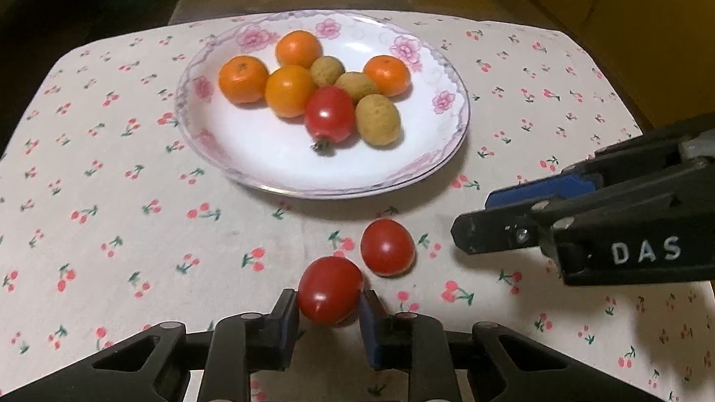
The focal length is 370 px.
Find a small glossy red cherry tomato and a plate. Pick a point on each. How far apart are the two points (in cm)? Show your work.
Small glossy red cherry tomato: pixel (331, 122), depth ≈ 21.1 cm
Plate: pixel (264, 151), depth ≈ 22.1 cm
Gap across the image ≈ 4.3 cm
Depth gap = 22.1 - 21.1 = 1.0 cm
Distance = √(gap across the image² + depth gap²) = √(4.3² + 1.0²) = 4.4 cm
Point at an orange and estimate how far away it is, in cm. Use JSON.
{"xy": [297, 48], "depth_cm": 24.1}
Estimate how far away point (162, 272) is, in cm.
18.3
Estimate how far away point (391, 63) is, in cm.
24.1
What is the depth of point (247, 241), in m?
0.197
